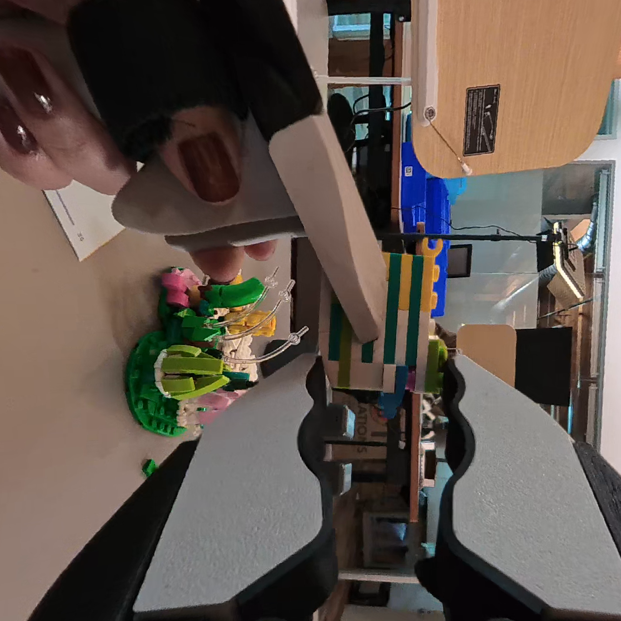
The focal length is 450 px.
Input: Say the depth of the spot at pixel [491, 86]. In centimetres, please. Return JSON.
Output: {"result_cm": 51.9}
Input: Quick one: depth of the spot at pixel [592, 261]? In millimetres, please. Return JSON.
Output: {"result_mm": 3761}
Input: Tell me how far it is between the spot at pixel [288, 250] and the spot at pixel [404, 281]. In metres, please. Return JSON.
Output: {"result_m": 0.458}
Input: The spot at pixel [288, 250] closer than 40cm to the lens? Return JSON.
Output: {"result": false}
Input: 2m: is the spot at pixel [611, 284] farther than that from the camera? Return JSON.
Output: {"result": true}
